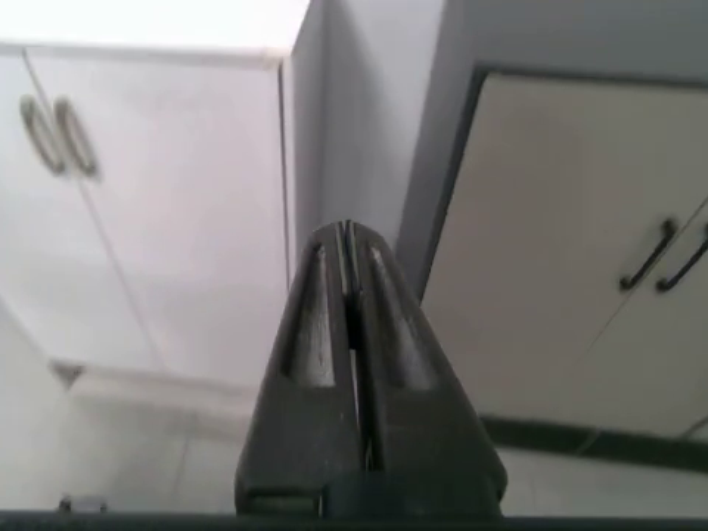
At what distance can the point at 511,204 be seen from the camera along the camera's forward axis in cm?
66.4

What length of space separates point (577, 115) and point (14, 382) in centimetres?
120.8

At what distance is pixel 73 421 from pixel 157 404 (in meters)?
0.18

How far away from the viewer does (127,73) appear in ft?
1.71

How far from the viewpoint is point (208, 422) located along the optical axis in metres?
1.05

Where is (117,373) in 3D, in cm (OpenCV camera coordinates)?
(-55.1, 25.2, 107.3)

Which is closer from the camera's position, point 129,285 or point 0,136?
point 0,136

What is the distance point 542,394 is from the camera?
1147mm

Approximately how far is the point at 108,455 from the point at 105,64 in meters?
0.83

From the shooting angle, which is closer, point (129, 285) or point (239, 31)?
point (239, 31)

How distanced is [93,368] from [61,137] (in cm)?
66.0

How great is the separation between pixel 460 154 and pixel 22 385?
1.06 metres

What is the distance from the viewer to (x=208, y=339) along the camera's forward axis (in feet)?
3.54

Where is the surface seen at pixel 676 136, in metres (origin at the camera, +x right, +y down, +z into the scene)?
(0.356, -0.144, 0.569)

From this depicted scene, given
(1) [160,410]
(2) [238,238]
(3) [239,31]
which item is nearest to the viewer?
(3) [239,31]

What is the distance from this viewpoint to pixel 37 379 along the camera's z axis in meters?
1.04

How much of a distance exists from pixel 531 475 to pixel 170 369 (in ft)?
2.77

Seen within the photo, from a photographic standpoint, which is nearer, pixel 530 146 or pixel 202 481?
pixel 530 146

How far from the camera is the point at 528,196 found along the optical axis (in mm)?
652

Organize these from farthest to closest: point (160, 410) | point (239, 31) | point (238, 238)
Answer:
point (160, 410)
point (238, 238)
point (239, 31)

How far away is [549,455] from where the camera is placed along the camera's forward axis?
111.9 centimetres

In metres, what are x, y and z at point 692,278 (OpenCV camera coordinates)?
(0.510, 0.019, 0.779)

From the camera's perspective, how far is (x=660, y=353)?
3.242ft
